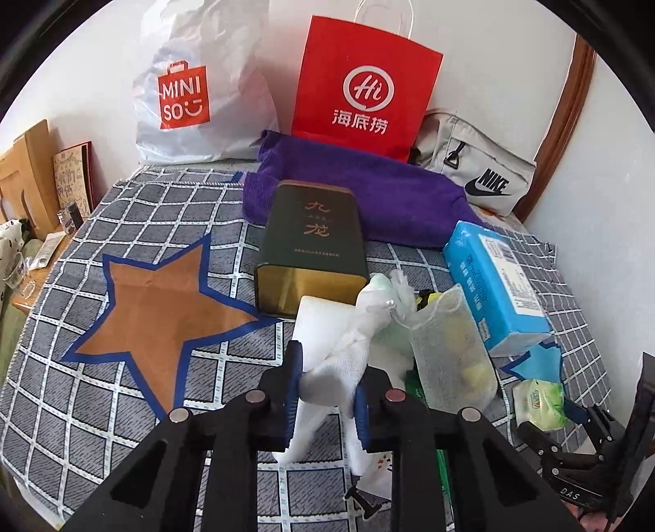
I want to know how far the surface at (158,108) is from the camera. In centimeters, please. 24 centimeters
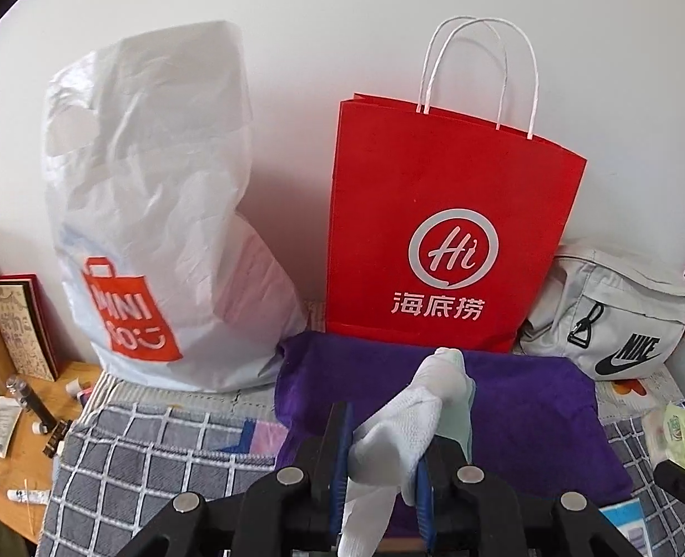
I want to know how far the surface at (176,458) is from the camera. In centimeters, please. 26 centimeters
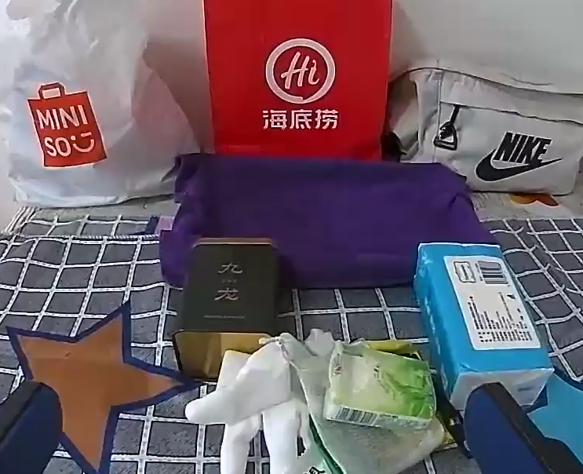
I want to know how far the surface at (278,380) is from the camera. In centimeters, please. 32 centimeters
